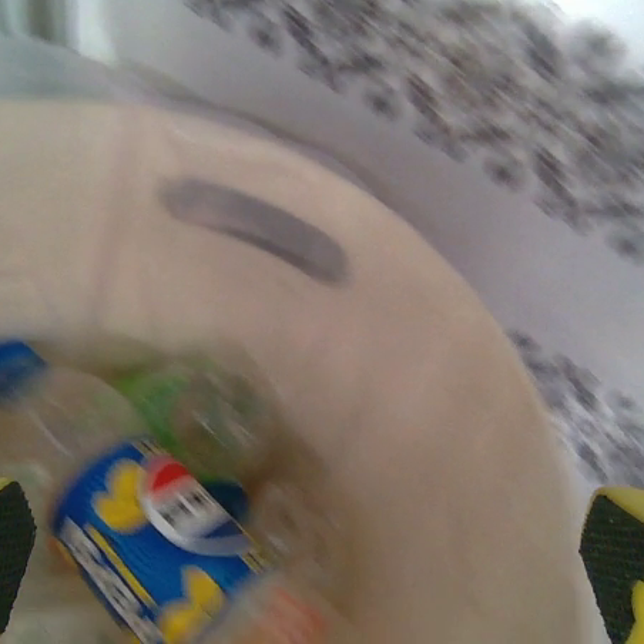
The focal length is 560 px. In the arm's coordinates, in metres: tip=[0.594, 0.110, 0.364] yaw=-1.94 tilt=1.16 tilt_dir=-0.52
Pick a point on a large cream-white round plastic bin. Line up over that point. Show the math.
Large cream-white round plastic bin: pixel (12, 217)
Going straight down, the gripper lands at: (183, 632)
Gap right in the image ≈ -0.092 m
Gap up in the image ≈ 0.133 m
Image right, in the arm's axes = (cos(yaw), sin(yaw)) = (cos(-1.94), sin(-1.94)) = (-0.361, -0.933)
Image up, in the arm's axes = (-sin(yaw), cos(yaw)) = (0.933, -0.361)
Move = gap right × image right + gap up × image up = -0.092 × (-0.361, -0.933) + 0.133 × (0.933, -0.361) = (0.157, 0.038) m
Goal = tip + move = (0.594, 0.110) + (0.157, 0.038) = (0.751, 0.148) m
Length of the move = √(0.157² + 0.038²) = 0.162 m
Lined up before the move (within 0.02 m)? 0.162 ≥ 0.02, so no
